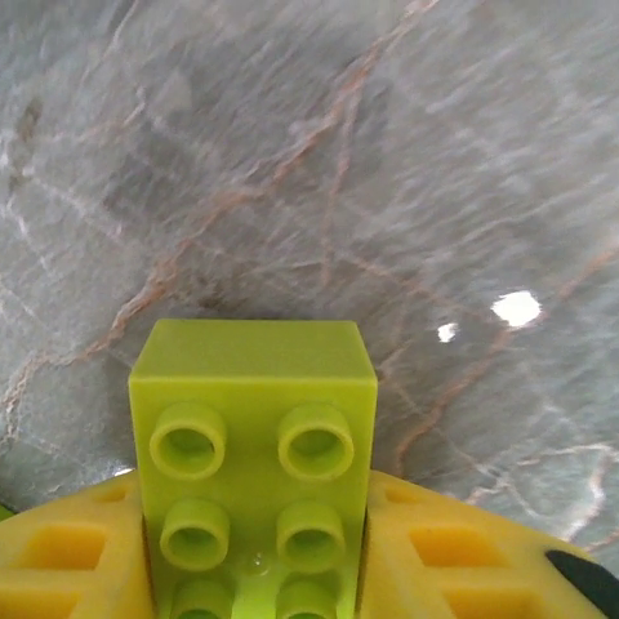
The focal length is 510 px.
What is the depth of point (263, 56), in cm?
7.1
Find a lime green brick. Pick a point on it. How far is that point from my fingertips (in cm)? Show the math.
Where the fingertips would meet: at (261, 494), depth ≈ 9.3 cm
Lime green brick: at (252, 412), depth ≈ 6.6 cm
Forward = object depth − fingertip depth = 6.6 − 9.3 = -2.7 cm
Right of the fingertips ≈ -0.1 cm
Down from the fingertips ≈ -2.1 cm
Total distance = √(forward² + right² + down²) = √((-2.7)² + (-0.1)² + (-2.1)²) = 3.4 cm
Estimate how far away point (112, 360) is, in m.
0.090
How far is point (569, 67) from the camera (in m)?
0.070
